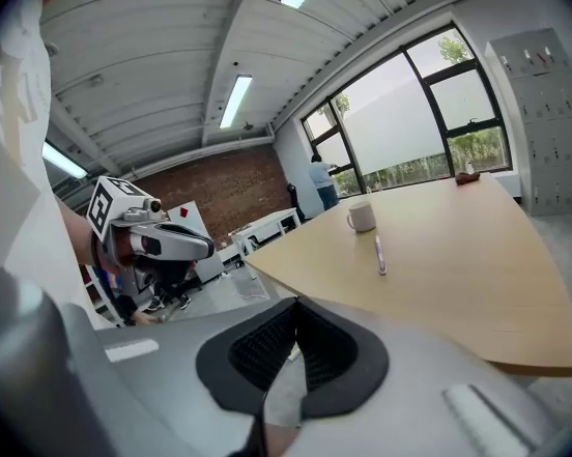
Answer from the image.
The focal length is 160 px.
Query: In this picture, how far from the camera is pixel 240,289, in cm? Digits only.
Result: 204.0
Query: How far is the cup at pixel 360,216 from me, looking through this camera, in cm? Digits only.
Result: 48.5
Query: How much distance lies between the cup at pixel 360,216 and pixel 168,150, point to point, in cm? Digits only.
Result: 393.9
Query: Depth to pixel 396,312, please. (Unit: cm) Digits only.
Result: 18.8
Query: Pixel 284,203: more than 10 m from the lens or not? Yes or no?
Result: No
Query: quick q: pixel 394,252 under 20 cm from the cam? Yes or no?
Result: No
